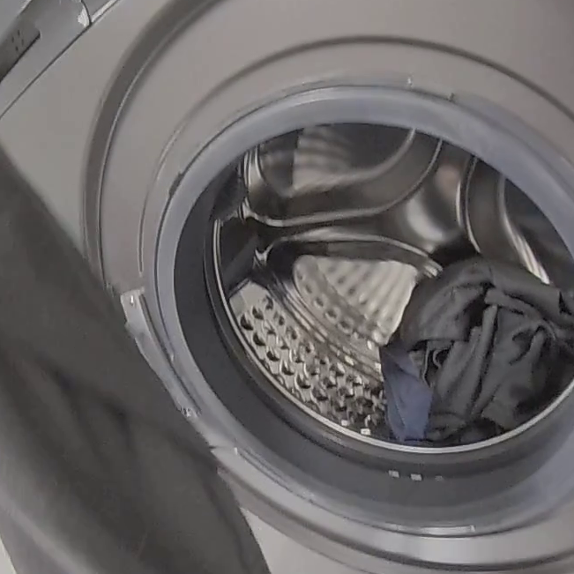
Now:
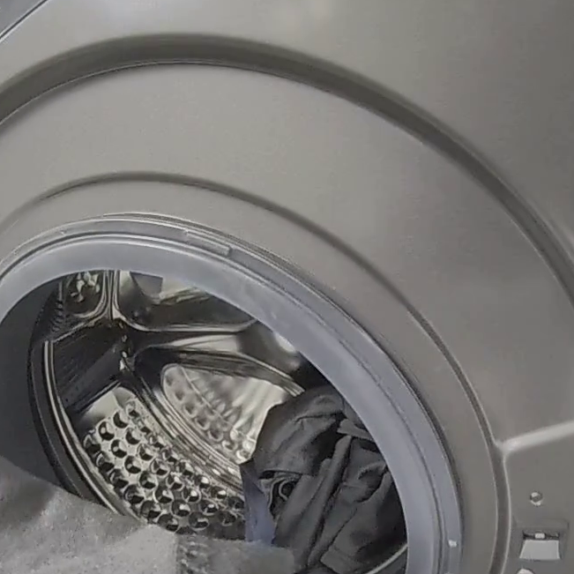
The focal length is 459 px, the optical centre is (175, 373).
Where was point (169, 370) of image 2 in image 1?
[301, 263]
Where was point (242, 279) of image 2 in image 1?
[461, 118]
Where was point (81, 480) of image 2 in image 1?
[253, 366]
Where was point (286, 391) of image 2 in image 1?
[421, 271]
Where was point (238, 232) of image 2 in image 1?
[451, 80]
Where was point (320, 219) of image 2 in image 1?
[520, 68]
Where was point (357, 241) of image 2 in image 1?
[551, 84]
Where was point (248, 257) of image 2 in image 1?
[462, 100]
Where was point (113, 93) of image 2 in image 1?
out of view
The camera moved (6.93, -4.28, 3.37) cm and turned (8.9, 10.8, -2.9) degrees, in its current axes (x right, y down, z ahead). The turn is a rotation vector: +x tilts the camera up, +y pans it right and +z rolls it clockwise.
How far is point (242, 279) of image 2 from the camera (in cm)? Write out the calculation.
Same point in image 1: (461, 118)
Lens distortion: too large to triangulate
Estimated depth ≈ 16.6 cm
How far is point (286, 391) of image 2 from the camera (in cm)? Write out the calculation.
Same point in image 1: (421, 271)
Lens distortion: too large to triangulate
Estimated depth ≈ 51.7 cm
